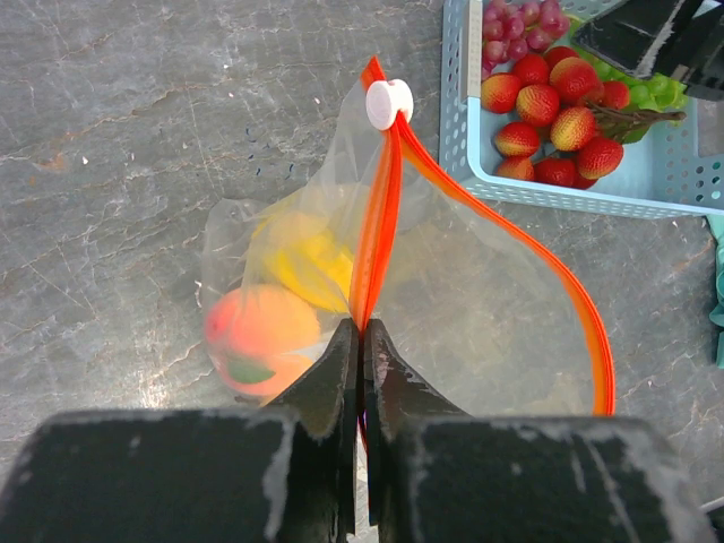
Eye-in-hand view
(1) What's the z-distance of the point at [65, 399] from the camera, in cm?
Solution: 32.1
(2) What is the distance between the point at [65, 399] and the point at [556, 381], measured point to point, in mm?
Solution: 430
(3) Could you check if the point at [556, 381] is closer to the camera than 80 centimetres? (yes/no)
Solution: yes
